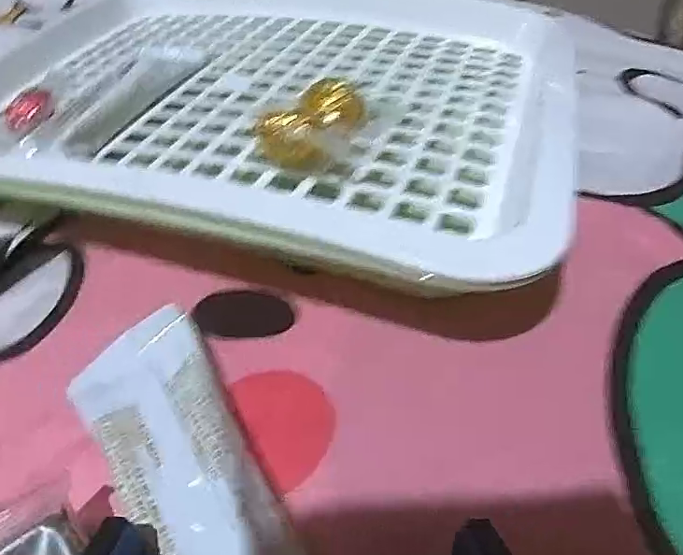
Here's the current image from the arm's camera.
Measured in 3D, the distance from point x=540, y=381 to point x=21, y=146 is 22 centimeters.
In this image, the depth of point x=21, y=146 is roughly 22 centimeters.
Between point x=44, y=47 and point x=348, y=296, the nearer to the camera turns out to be point x=348, y=296.
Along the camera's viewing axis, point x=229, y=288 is 19 centimeters out.
